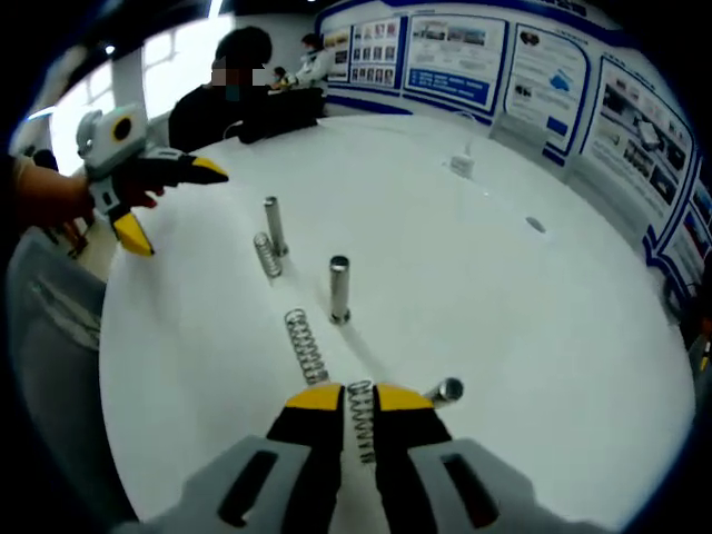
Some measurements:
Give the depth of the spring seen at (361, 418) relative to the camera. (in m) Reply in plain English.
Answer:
The camera sees the spring seen at (361, 418) at a depth of 0.125 meters.
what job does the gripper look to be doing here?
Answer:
Picking up or sorting springs and metal pins
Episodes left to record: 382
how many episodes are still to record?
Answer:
382 episodes
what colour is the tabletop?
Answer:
White
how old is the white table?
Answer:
Can't tell from a photo
